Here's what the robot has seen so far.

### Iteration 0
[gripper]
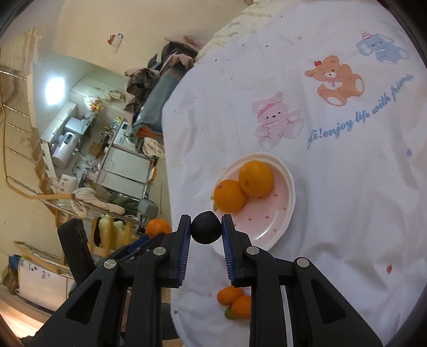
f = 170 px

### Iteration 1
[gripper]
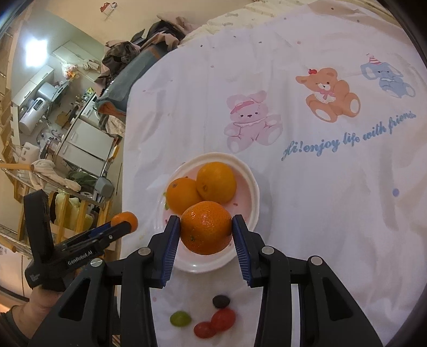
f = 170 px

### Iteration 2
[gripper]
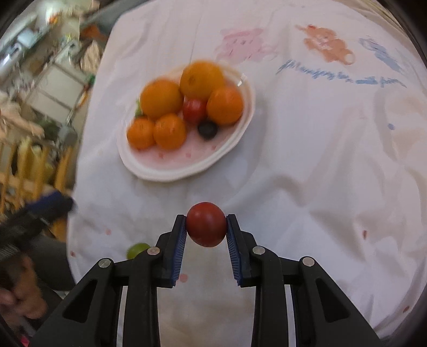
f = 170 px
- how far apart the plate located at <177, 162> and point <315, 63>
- About 24.8 cm.
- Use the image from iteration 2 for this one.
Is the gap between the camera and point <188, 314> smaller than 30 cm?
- yes
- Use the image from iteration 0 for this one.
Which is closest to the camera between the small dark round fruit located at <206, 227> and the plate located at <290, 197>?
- Going with the small dark round fruit.
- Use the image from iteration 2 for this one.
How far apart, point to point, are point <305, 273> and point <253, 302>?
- Estimated: 9.1 cm.
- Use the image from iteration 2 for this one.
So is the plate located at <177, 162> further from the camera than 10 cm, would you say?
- yes
